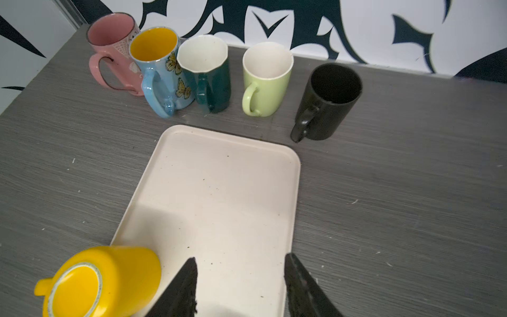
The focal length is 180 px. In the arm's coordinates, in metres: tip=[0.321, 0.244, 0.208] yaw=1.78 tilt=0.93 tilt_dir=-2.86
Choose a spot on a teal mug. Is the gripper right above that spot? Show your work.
Teal mug: pixel (203, 52)
Going straight down, the gripper lands at: (253, 256)
Gap right in the picture ≈ -0.074 m
Gap up in the picture ≈ 0.306 m
Picture right, in the arm's axes = (cos(yaw), sin(yaw)) = (cos(1.78), sin(1.78)) = (-0.208, 0.978)
Picture up, in the arm's axes = (-sin(yaw), cos(yaw)) = (-0.978, -0.208)
Move = gap right * picture right + gap up * picture up = -0.074 * (-0.208, 0.978) + 0.306 * (-0.978, -0.208) = (-0.284, -0.136) m
New position = tip + move = (0.321, 0.244) + (-0.284, -0.136) = (0.037, 0.108) m
Distance to move = sqrt((-0.284)^2 + (-0.136)^2) = 0.315 m
Lined up (within 0.02 m)? 0.315 >= 0.02, so no
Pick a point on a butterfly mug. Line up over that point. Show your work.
Butterfly mug: pixel (154, 46)
Going straight down, the gripper lands at: (253, 256)
Gap right in the picture ≈ -0.169 m
Gap up in the picture ≈ 0.329 m
Picture right, in the arm's axes = (cos(yaw), sin(yaw)) = (cos(1.78), sin(1.78)) = (-0.208, 0.978)
Picture up, in the arm's axes = (-sin(yaw), cos(yaw)) = (-0.978, -0.208)
Move = gap right * picture right + gap up * picture up = -0.169 * (-0.208, 0.978) + 0.329 * (-0.978, -0.208) = (-0.287, -0.234) m
New position = tip + move = (0.321, 0.244) + (-0.287, -0.234) = (0.034, 0.010) m
Distance to move = sqrt((-0.287)^2 + (-0.234)^2) = 0.370 m
Lined up before the move (within 0.02 m)? 0.370 >= 0.02, so no
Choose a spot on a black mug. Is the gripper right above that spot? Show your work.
Black mug: pixel (333, 89)
Going straight down, the gripper lands at: (253, 256)
Gap right in the picture ≈ 0.155 m
Gap up in the picture ≈ 0.248 m
Picture right, in the arm's axes = (cos(yaw), sin(yaw)) = (cos(1.78), sin(1.78)) = (-0.208, 0.978)
Picture up, in the arm's axes = (-sin(yaw), cos(yaw)) = (-0.978, -0.208)
Move = gap right * picture right + gap up * picture up = 0.155 * (-0.208, 0.978) + 0.248 * (-0.978, -0.208) = (-0.275, 0.100) m
New position = tip + move = (0.321, 0.244) + (-0.275, 0.100) = (0.046, 0.344) m
Distance to move = sqrt((-0.275)^2 + 0.100^2) = 0.293 m
Lined up (within 0.02 m)? 0.293 >= 0.02, so no
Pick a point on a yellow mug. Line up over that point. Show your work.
Yellow mug: pixel (106, 282)
Going straight down, the gripper lands at: (253, 256)
Gap right in the picture ≈ -0.147 m
Gap up in the picture ≈ -0.020 m
Picture right, in the arm's axes = (cos(yaw), sin(yaw)) = (cos(1.78), sin(1.78)) = (-0.208, 0.978)
Picture up, in the arm's axes = (-sin(yaw), cos(yaw)) = (-0.978, -0.208)
Move = gap right * picture right + gap up * picture up = -0.147 * (-0.208, 0.978) + (-0.020) * (-0.978, -0.208) = (0.050, -0.140) m
New position = tip + move = (0.321, 0.244) + (0.050, -0.140) = (0.371, 0.104) m
Distance to move = sqrt(0.050^2 + (-0.140)^2) = 0.149 m
Lined up before the move (within 0.02 m)? 0.149 >= 0.02, so no
